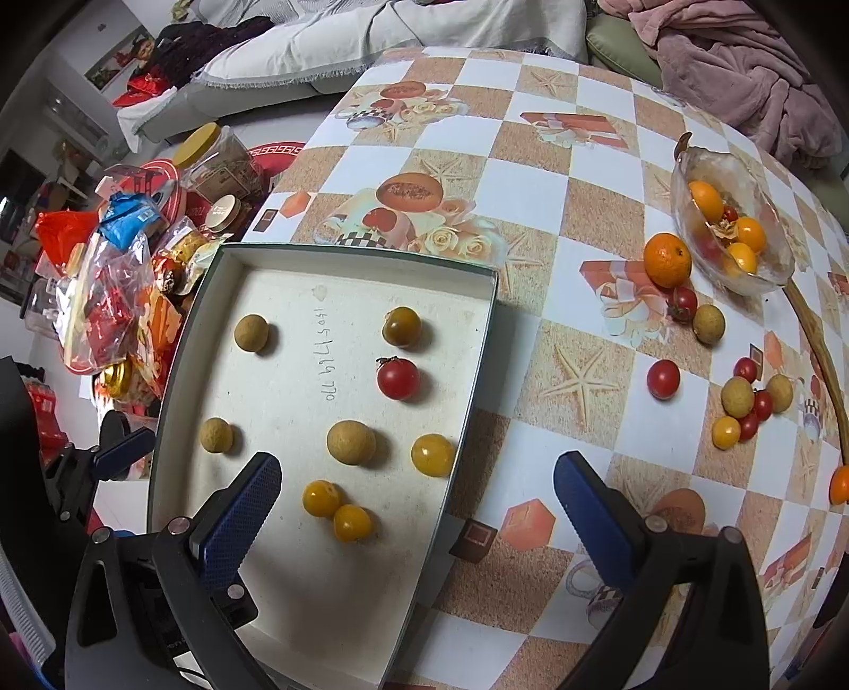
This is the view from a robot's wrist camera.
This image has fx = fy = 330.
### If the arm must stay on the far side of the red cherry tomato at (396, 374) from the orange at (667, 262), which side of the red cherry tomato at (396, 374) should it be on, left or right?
Left.

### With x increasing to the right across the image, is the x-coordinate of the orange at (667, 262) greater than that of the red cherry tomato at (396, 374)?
Yes.

